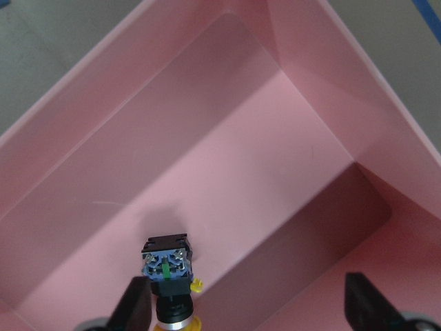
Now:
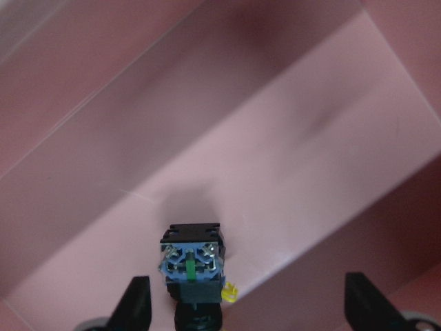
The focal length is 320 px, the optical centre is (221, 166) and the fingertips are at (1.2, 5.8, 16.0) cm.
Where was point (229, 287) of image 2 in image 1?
[196, 282]
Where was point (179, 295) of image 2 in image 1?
[158, 291]
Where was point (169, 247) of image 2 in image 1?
[149, 255]
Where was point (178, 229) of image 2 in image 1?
[155, 241]
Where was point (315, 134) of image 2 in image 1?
[255, 160]
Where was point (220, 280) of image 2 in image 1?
[188, 276]
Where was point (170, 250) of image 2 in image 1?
[149, 257]
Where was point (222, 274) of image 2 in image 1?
[190, 272]
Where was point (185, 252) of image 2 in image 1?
[161, 258]
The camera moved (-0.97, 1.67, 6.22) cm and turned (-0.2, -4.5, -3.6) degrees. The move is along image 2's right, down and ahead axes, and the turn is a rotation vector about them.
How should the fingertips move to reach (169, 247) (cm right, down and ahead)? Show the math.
In image 1: (149, 255)
Lens distortion: small
Without the rotation = (149, 255) rotated by (0.2, 4.5, 3.6) degrees = (170, 249)
Disparity in y = 249 − 247 = 2 px, too small to triangulate
Estimated depth ≈ 17.9 cm
Right of the camera = (x − centre x) × depth / focal length = (169 − 221) × 17.9 / 320 = -2.9 cm
Down from the camera = (y − centre y) × depth / focal length = (247 − 166) × 17.9 / 320 = 4.5 cm
Offset = (right, down, depth) − fingertips = (-2.9, 4.5, 17.9) − (1.2, 5.8, 16.0) = (-4.1, -1.3, 1.9) cm
If I closed now, would that point be between the fingertips? no
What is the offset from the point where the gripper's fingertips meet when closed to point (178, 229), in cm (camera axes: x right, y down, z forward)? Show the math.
In image 1: (155, 241)
Lens distortion: small
Without the rotation = (155, 241) rotated by (0.2, 4.5, 3.6) degrees = (176, 235)
Disparity in y = 235 − 229 = 6 px, too small to triangulate
Estimated depth ≈ 19.4 cm
Right of the camera = (x − centre x) × depth / focal length = (178 − 221) × 19.4 / 320 = -2.6 cm
Down from the camera = (y − centre y) × depth / focal length = (229 − 166) × 19.4 / 320 = 3.8 cm
Offset = (right, down, depth) − fingertips = (-2.6, 3.8, 19.4) − (1.2, 5.8, 16.0) = (-3.8, -2.0, 3.4) cm
If I closed now, would that point be between the fingertips? no
